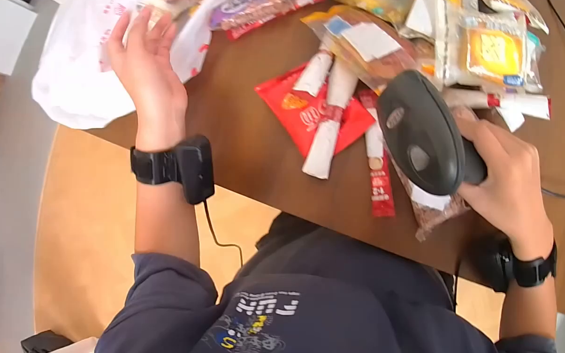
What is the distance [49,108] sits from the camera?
1.149ft

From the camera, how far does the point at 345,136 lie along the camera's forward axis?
32.6 centimetres

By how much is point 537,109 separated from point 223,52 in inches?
15.69

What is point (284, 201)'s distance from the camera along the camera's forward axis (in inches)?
13.50

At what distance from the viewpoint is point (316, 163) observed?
318 millimetres

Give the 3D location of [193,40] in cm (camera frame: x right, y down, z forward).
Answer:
(-11.4, -17.9, 33.6)

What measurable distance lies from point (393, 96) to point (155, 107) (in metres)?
0.21

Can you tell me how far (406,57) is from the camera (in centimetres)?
27.5

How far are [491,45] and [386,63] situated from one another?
120 mm

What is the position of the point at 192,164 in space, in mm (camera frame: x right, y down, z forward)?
(-85, -12, 266)

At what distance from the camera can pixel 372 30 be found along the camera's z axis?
0.964 feet

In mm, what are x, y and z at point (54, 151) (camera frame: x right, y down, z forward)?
(-1378, -181, 1348)

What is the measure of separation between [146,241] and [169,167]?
0.10m

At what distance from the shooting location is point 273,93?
34.6 centimetres

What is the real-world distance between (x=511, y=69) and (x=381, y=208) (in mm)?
219

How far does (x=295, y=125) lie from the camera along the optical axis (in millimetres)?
332

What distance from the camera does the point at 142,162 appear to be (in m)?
0.27

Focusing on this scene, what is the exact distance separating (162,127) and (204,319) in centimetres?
18.0
